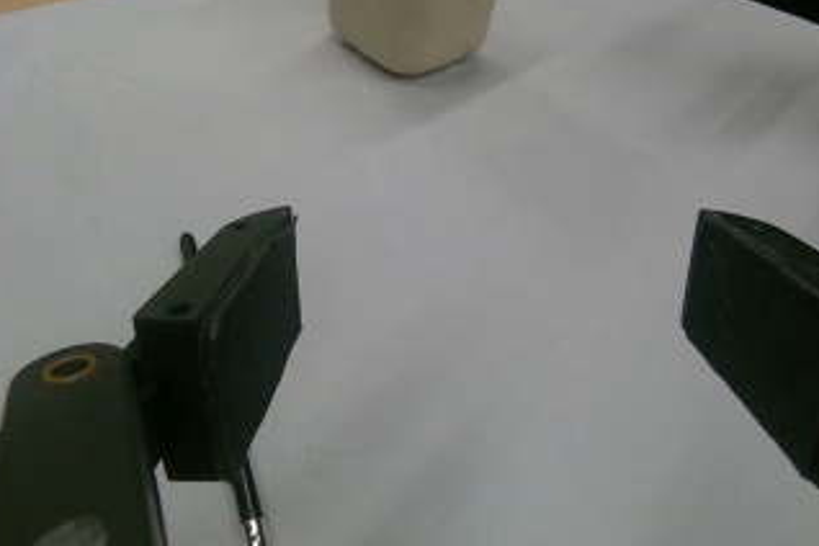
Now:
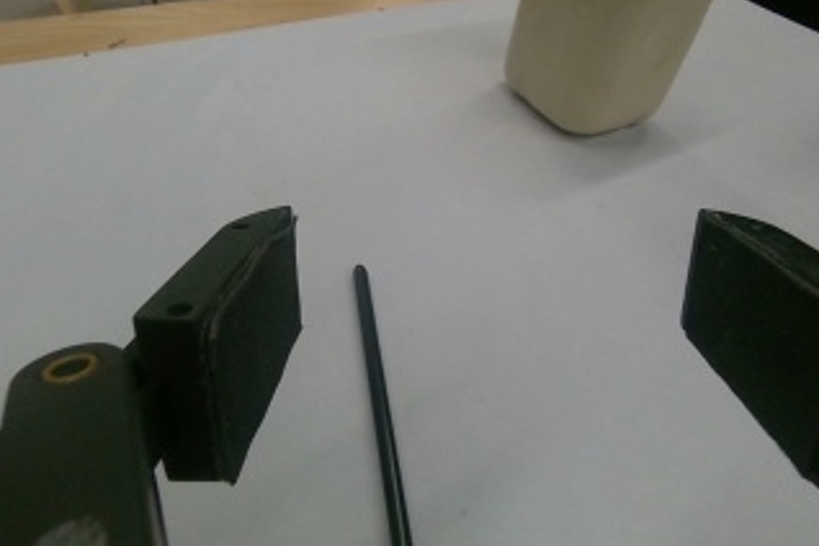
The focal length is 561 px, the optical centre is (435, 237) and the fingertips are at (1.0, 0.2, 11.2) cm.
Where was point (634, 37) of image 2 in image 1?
out of view
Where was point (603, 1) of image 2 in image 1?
out of view
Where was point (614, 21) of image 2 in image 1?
out of view
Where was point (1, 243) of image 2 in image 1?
out of view
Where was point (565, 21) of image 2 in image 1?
out of view
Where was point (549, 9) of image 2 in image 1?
out of view
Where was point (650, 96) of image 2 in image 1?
[474, 29]
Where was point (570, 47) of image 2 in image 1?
out of view
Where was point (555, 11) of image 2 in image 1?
out of view
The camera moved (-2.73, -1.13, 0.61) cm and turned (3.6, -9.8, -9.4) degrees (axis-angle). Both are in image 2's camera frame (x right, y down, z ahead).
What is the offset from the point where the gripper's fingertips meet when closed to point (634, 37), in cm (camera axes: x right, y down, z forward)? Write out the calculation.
Same point in image 1: out of view, so can't triangulate
Depth ≈ 28.1 cm
Right of the camera = (x - centre x) × depth / focal length = (634 - 435) × 28.1 / 561 = 10.0 cm
Down from the camera = (y - centre y) × depth / focal length = (37 - 237) × 28.1 / 561 = -10.0 cm
From the fingertips = (right, down, depth) - fingertips = (10.0, -10.0, 28.1) - (1.0, 0.2, 11.2) = (9.0, -10.2, 16.9) cm
Between the fingers? no
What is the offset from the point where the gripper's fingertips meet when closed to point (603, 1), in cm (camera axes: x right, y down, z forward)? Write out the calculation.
Same point in image 1: out of view, so can't triangulate
Depth ≈ 27.4 cm
Right of the camera = (x - centre x) × depth / focal length = (603 - 435) × 27.4 / 561 = 8.2 cm
Down from the camera = (y - centre y) × depth / focal length = (1 - 237) × 27.4 / 561 = -11.5 cm
From the fingertips = (right, down, depth) - fingertips = (8.2, -11.5, 27.4) - (1.0, 0.2, 11.2) = (7.2, -11.7, 16.2) cm
Between the fingers? no
